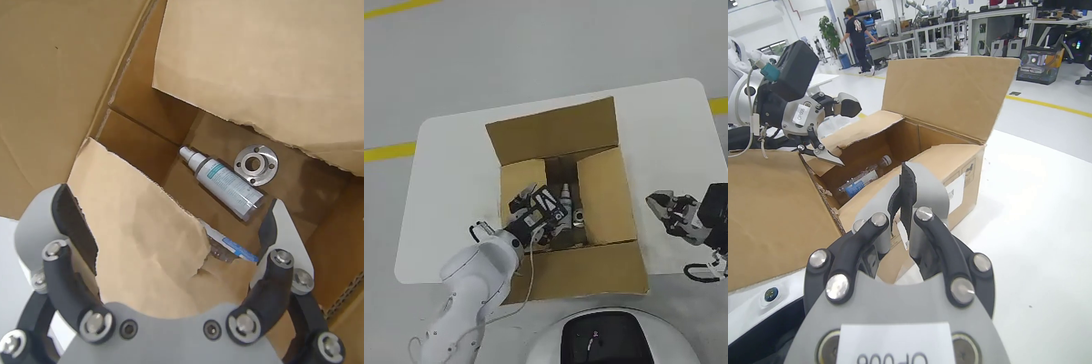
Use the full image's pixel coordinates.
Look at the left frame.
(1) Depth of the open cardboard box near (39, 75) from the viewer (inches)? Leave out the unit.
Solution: 6.9
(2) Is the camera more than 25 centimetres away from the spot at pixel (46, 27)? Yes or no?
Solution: No
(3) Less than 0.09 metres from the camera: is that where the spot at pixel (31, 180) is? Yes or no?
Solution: No
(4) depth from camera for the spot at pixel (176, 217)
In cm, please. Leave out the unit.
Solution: 14.0
